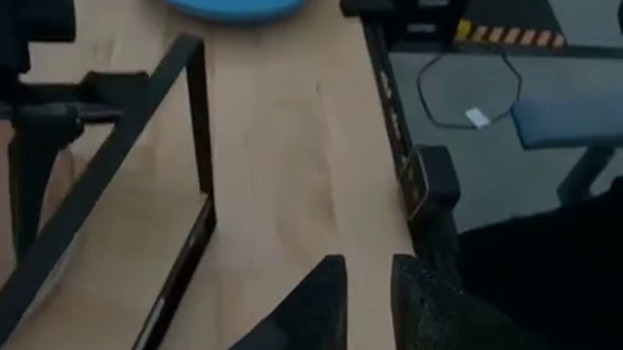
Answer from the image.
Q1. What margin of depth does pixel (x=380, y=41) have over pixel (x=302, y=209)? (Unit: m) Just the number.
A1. 0.130

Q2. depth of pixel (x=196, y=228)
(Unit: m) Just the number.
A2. 0.346

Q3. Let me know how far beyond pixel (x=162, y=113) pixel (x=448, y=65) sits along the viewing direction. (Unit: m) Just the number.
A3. 1.499

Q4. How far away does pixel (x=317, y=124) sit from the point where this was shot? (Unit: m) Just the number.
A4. 0.457

